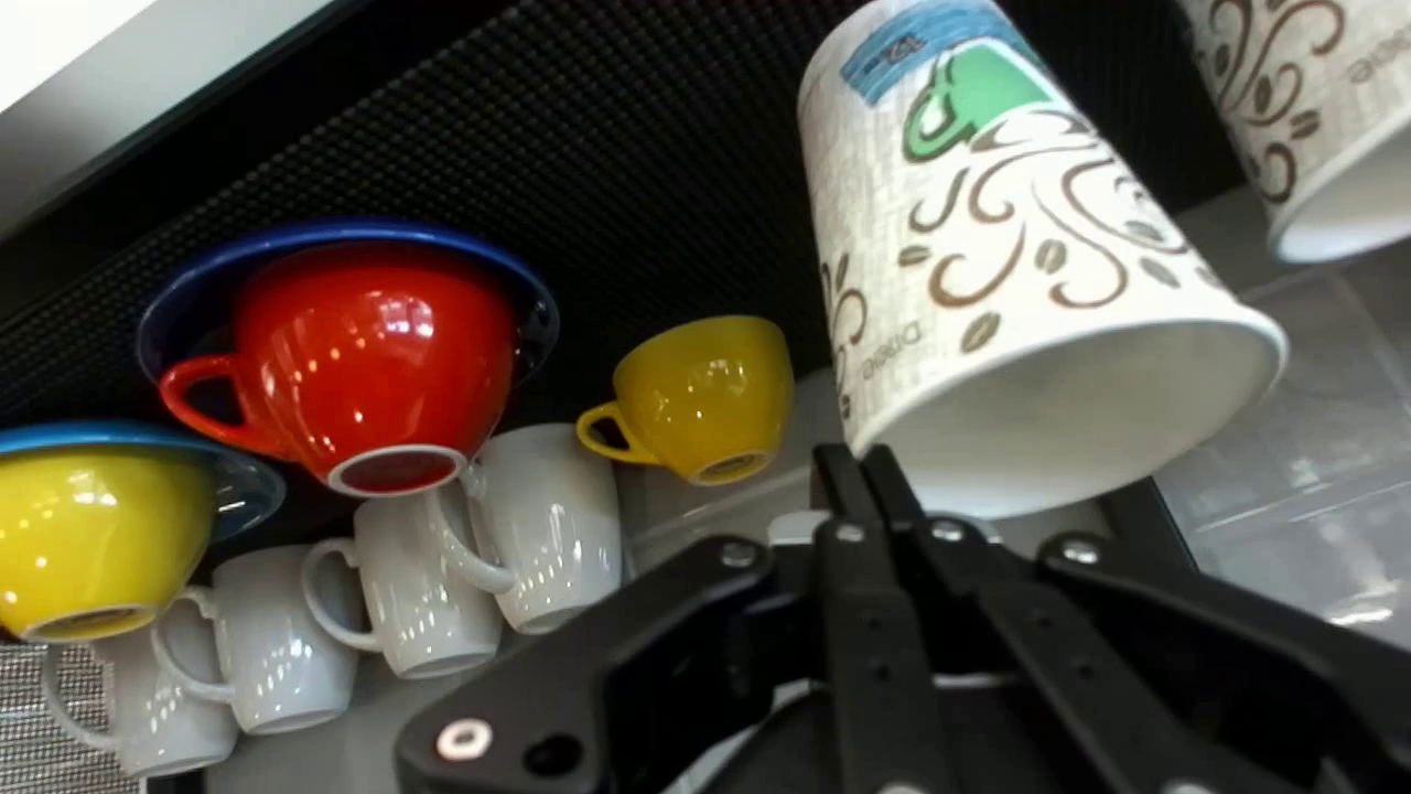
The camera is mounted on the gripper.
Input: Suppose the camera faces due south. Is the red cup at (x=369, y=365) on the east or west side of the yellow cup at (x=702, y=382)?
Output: East.
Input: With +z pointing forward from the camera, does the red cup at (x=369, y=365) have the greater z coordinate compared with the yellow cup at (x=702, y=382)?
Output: No.
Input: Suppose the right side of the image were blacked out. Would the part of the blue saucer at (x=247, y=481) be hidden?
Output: No.
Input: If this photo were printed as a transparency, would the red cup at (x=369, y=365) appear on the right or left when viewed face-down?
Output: Right.
